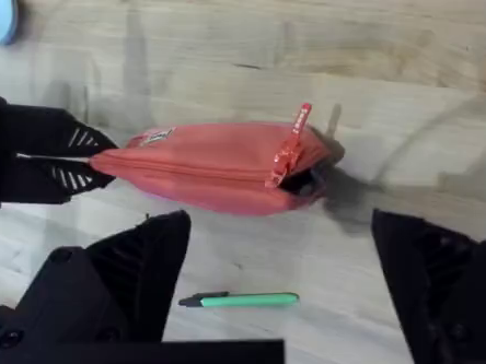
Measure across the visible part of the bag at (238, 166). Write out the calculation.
Actual span ≈ 18.3 cm
Endpoints: (133, 184), (330, 152)
Apparent span = √((330 - 133)² + (184 - 152)²) = 200 px
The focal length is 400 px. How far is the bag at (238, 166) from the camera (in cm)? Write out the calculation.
Depth = focal length · actual span / apparent span = 400 · 18.3 / 200 = 36.6 cm
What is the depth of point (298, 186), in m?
0.34
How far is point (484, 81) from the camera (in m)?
0.33
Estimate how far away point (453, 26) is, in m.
0.33
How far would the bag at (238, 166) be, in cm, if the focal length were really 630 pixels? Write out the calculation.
Depth = focal length · actual span / apparent span = 630 · 18.3 / 200 = 57.6 cm
